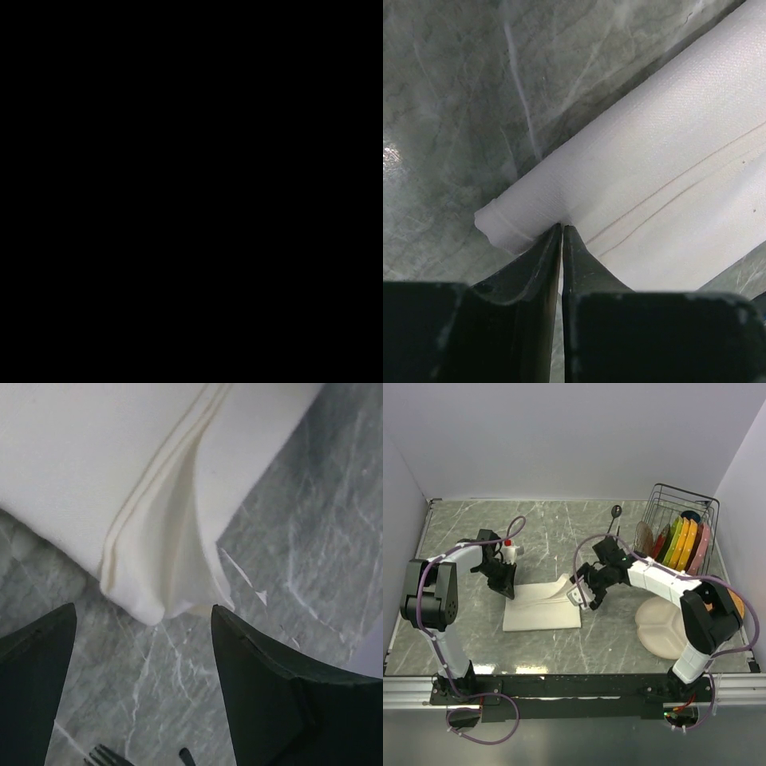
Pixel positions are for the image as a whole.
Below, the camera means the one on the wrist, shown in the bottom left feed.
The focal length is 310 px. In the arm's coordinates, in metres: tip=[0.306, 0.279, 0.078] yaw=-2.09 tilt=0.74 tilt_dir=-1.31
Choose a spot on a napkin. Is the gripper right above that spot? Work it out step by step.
Napkin: pixel (158, 575)
Spot straight below the gripper: (101, 579)
Gap right in the picture ≈ 0.042 m
Gap up in the picture ≈ -0.006 m
Picture right, in the arm's axes = (cos(yaw), sin(yaw)) = (cos(-2.09), sin(-2.09)) = (-0.496, -0.868)
Picture up, in the arm's axes = (-sin(yaw), cos(yaw)) = (0.868, -0.496)
Move = gap right × picture right + gap up × picture up = 0.042 × (-0.496, -0.868) + (-0.006) × (0.868, -0.496) = (-0.026, -0.033) m
Goal = tip + move = (0.306, 0.279) + (-0.026, -0.033) = (0.280, 0.246) m
Distance to move = √((-0.026)² + (-0.033)²) = 0.042 m
Lined up (within 0.02 m)? 0.042 ≥ 0.02, so no
